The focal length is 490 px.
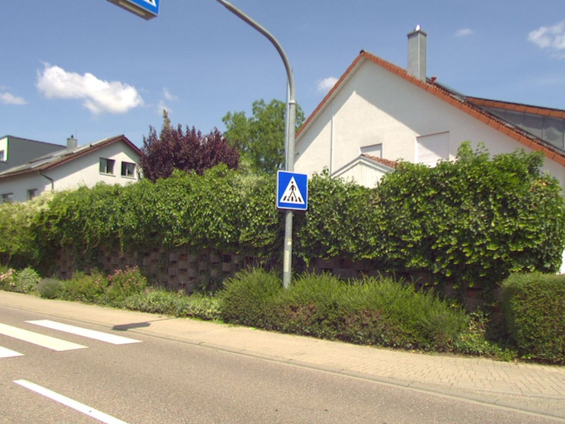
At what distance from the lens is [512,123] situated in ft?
50.0

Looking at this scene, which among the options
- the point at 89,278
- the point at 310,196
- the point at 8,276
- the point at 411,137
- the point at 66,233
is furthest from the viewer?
the point at 8,276

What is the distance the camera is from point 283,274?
418 inches

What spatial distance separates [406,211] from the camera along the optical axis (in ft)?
28.9

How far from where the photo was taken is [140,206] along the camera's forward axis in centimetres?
1379

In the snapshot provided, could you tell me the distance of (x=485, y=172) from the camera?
8.18 m

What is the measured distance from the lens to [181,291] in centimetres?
1345

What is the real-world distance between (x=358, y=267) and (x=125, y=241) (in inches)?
312

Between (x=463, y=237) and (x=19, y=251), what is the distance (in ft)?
57.3

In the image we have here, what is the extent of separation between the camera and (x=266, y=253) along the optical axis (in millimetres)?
11171

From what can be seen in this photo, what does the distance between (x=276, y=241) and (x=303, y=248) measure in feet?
2.45

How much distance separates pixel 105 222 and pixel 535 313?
12.4 meters

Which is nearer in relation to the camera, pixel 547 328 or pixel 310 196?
pixel 547 328

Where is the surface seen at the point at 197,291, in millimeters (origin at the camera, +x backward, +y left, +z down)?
(-12882, 2266, 2063)

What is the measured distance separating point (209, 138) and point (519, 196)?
13.1 m

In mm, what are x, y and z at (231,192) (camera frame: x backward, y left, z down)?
(-11695, 1214, -445)

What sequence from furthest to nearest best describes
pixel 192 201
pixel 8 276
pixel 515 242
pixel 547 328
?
pixel 8 276, pixel 192 201, pixel 515 242, pixel 547 328

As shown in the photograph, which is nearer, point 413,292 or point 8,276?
point 413,292

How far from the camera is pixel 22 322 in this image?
1058 cm

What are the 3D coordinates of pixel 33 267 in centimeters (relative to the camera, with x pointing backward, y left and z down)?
(-1946, 1001, 216)

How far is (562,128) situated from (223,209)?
32.6 feet

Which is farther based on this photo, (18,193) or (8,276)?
(18,193)

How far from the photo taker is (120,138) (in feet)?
128
